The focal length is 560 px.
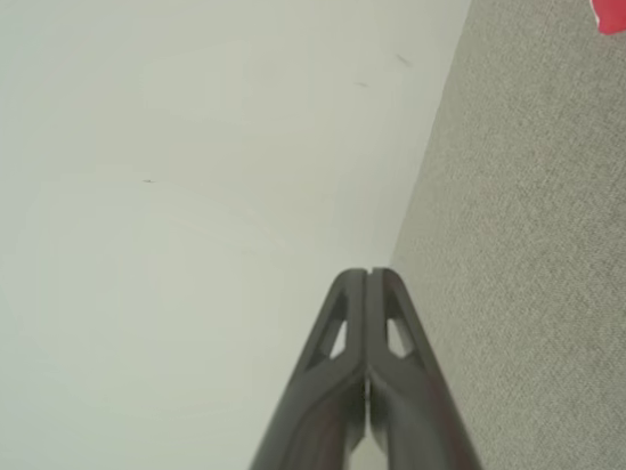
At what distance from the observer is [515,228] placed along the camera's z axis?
0.820 feet

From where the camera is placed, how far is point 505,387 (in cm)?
24.0

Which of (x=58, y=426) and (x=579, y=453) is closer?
(x=579, y=453)

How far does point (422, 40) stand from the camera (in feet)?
1.75

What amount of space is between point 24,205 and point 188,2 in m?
0.29

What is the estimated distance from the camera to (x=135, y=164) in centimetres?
61.4

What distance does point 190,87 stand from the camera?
0.57m

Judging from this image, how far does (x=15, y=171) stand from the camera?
613mm

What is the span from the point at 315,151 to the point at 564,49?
39.2 centimetres

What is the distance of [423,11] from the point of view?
0.52 m

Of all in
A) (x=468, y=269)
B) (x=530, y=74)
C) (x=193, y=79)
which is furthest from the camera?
(x=193, y=79)

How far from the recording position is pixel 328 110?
22.76 inches

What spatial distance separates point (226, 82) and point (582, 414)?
46.7 centimetres

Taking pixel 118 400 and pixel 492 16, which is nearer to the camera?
pixel 492 16

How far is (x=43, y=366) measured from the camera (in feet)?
2.49

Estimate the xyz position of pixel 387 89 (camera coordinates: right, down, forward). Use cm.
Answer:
(7.6, -14.7, 56.3)

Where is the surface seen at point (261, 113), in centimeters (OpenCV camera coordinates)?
(-5.1, -12.3, 58.1)

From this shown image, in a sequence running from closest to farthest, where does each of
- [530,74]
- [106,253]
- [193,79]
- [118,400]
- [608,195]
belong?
[608,195] → [530,74] → [193,79] → [106,253] → [118,400]

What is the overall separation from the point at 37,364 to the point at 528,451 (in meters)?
0.69

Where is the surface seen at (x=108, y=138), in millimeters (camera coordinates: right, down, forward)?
(-205, -98, 598)

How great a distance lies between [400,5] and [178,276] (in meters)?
0.40

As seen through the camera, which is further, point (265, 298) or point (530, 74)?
point (265, 298)

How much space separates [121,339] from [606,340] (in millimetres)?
669
